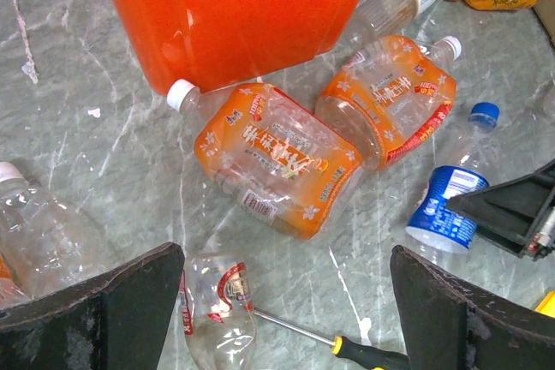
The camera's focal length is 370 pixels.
Which way, right or left, should a helper shove the blue-capped bottle near (468,156), as seen by the camera, so the gap between it and the gripper shrinks?

left

Which side of centre, right or left, is the only one the blue-capped bottle near (468,156) is present in?

right

